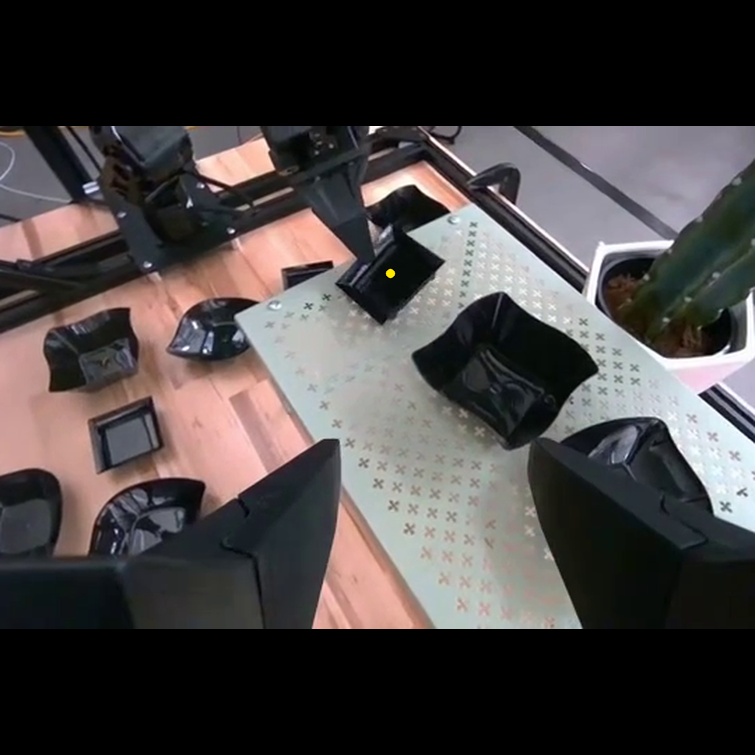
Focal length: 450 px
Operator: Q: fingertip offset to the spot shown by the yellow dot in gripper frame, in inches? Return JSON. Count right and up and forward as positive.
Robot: {"right_in": -0.7, "up_in": 0.4, "forward_in": 9.6}
